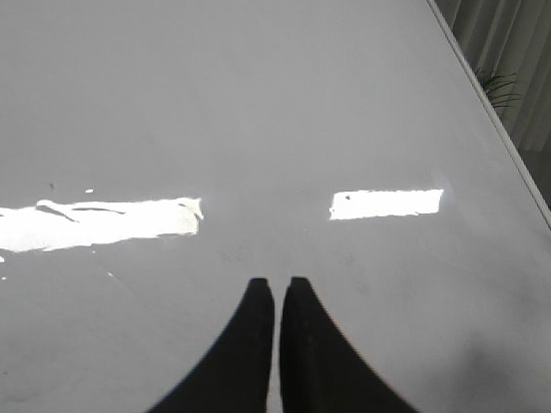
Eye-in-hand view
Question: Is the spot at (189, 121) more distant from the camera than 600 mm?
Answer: Nope.

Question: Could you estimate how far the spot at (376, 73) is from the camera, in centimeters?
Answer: 52.2 cm or so.

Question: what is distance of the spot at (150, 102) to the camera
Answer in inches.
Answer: Looks like 13.2 in.

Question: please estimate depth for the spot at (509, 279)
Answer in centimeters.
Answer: Its depth is about 48.3 cm.

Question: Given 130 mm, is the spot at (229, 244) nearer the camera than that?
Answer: Nope.

